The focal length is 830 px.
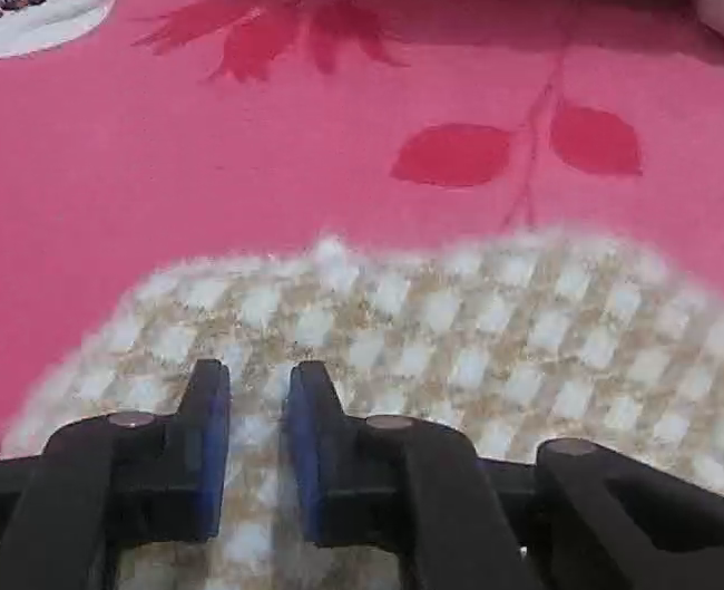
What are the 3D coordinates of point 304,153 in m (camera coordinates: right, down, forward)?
(-0.024, -0.059, 0.348)

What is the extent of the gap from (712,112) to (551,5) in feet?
0.369

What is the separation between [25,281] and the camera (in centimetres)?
29.0

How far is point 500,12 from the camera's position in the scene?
0.428m

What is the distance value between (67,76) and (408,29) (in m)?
0.174

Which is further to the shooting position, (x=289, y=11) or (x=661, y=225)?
(x=289, y=11)

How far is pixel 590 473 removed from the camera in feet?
0.289

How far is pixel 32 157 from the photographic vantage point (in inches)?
13.37

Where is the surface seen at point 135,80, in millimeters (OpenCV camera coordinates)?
(-108, -102, 382)

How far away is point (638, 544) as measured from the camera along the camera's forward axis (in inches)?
2.90

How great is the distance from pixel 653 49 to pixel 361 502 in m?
0.384

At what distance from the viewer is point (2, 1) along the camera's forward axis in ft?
1.422

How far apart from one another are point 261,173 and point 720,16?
0.808 ft

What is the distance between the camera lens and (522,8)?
43.2cm

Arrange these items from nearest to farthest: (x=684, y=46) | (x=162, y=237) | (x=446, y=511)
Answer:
(x=446, y=511) → (x=162, y=237) → (x=684, y=46)

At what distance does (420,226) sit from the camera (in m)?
0.320

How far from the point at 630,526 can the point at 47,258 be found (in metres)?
0.268

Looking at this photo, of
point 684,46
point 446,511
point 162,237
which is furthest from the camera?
point 684,46

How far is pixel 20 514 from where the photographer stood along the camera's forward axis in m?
0.073

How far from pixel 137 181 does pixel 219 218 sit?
0.042 metres

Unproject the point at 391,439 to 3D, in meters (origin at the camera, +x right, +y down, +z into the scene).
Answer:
(0.004, 0.017, 0.098)

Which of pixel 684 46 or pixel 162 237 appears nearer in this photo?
pixel 162 237
